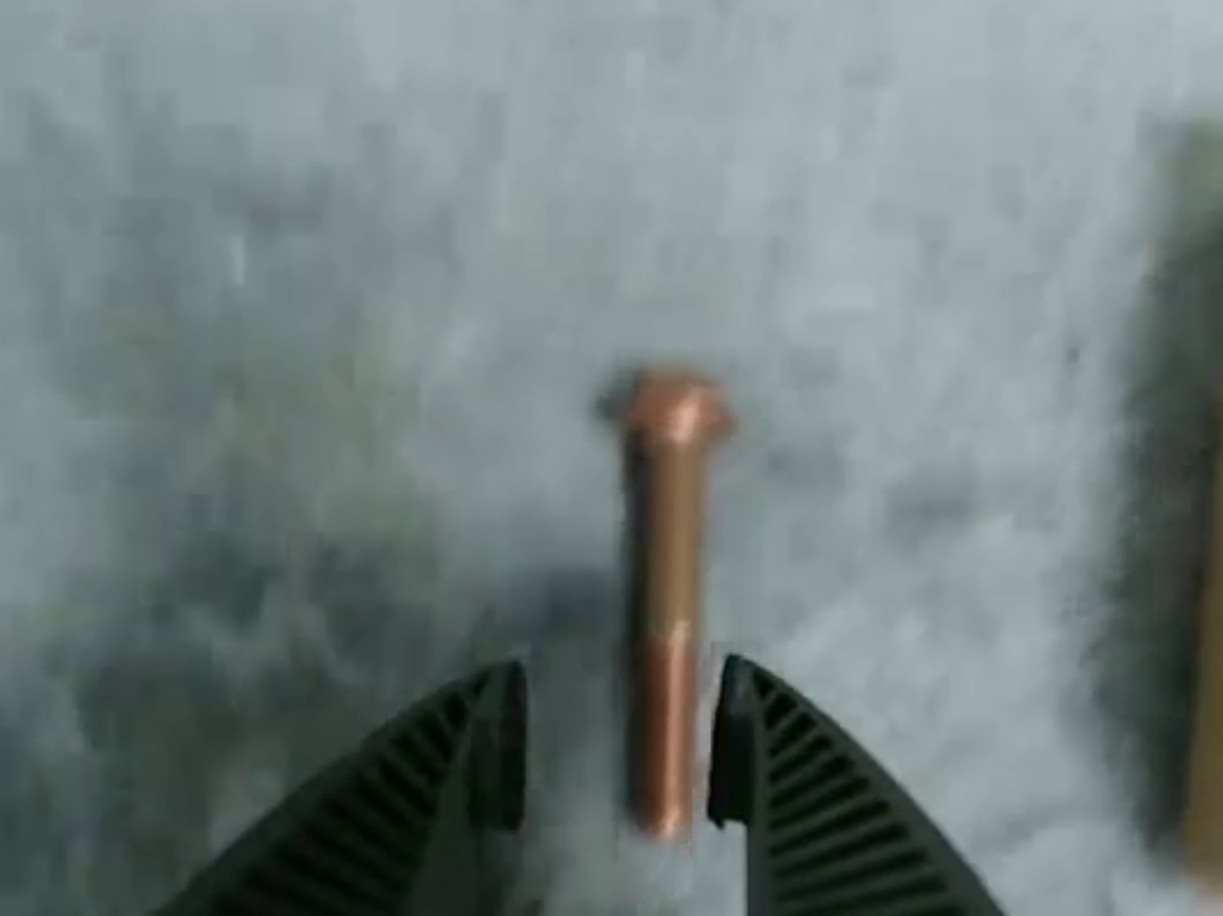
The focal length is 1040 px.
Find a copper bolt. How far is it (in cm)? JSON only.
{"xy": [663, 589], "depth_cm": 15.9}
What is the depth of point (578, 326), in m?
0.186
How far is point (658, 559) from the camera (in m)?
0.161
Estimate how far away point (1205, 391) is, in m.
0.202
